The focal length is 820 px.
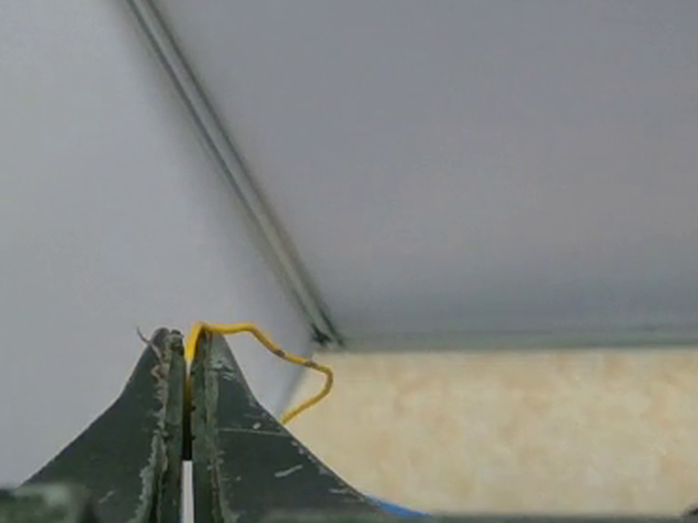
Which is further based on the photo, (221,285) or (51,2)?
(221,285)

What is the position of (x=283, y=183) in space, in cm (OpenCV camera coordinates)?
(-8.9, -10.1, 105.5)

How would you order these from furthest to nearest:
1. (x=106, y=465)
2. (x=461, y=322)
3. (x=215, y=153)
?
1. (x=461, y=322)
2. (x=215, y=153)
3. (x=106, y=465)

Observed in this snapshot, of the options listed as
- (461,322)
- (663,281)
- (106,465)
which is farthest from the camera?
(461,322)

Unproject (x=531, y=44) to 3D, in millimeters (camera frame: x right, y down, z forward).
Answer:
(170, -210, 826)

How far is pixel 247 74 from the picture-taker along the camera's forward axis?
954 millimetres

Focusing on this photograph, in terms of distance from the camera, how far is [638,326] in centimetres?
99.1

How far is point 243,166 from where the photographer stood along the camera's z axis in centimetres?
105.0

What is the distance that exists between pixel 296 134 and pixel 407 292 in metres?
0.265

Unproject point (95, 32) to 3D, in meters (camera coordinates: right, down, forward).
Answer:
(-0.281, -0.254, 0.862)

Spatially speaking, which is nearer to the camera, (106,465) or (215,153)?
(106,465)

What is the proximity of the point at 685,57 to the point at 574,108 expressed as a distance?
0.107 m

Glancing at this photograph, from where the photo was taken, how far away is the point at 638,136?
857mm

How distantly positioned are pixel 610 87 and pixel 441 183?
216 millimetres

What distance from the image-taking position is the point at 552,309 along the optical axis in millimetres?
1044

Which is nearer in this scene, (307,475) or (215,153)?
(307,475)

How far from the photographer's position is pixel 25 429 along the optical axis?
0.753m

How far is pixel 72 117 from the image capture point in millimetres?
825

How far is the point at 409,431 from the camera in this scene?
975 mm

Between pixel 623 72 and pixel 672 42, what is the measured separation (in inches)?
1.90

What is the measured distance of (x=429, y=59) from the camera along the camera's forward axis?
86.9 centimetres

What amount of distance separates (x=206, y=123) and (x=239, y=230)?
0.153 m

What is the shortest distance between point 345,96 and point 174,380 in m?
0.844
